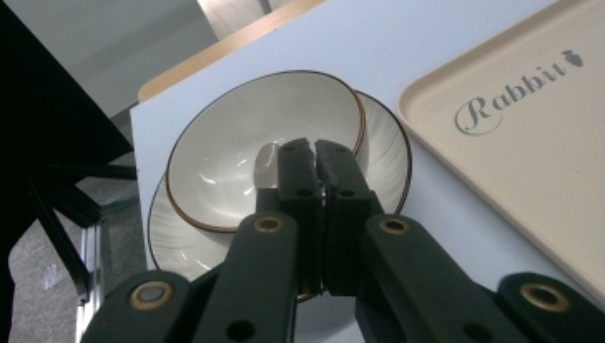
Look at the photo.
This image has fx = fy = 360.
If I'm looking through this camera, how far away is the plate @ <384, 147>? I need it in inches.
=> It's 9.3 inches away.
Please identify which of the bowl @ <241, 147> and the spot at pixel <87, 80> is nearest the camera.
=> It's the bowl @ <241, 147>.
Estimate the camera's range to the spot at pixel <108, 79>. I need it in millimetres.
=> It's roughly 1662 millimetres from the lens.
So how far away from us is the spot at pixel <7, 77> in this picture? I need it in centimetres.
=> About 102.7 centimetres.
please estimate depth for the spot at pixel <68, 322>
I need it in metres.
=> Looks like 1.115 metres.
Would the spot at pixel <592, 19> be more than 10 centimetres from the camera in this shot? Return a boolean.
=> true
